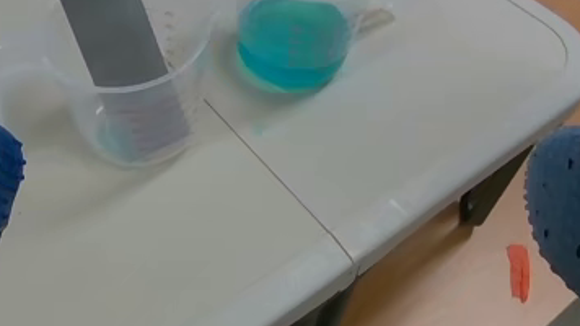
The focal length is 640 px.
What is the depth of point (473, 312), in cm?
58.2
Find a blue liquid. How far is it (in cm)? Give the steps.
Position in the image: (295, 41)
Opposite edges: (238, 44), (349, 44)
Size in pixels = 349 - 238 = 111 px
Actual size ≈ 7.4 cm
Depth = focal length · actual size / size in pixels = 640 · 7.4 / 111 = 42.7 cm
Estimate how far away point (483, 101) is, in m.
0.431
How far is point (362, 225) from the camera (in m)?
0.370
